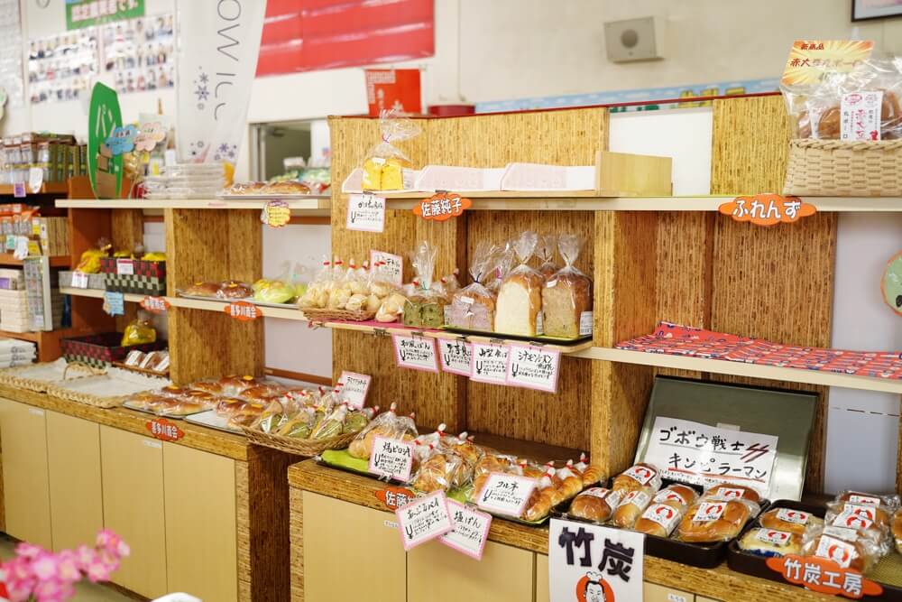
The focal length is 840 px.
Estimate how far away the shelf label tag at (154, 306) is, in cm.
374.0
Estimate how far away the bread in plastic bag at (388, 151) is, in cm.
285.2
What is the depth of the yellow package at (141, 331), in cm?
426.2
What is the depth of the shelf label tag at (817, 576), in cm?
184.9
